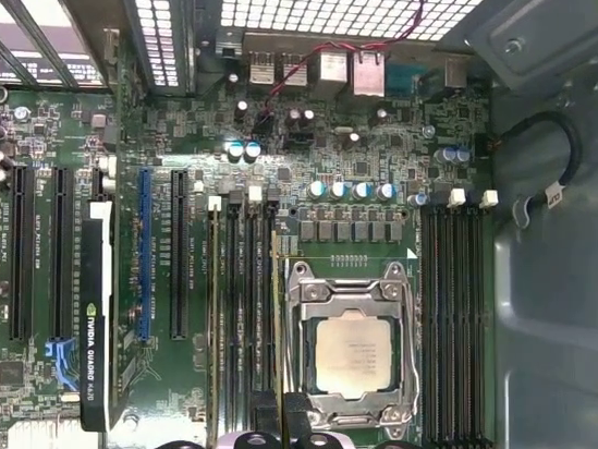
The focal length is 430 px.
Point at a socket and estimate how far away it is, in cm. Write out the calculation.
Pixel: (355, 348)
Edges: (352, 279), (352, 426)
Span in pixels = 426 - 279 = 147 px
Physical span ≈ 8.2 cm
Distance from the camera = focal length · physical span / span in pixels = 430 · 8.2 / 147 = 24.0 cm
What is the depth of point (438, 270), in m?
0.253
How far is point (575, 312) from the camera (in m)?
0.207
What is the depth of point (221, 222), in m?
0.238
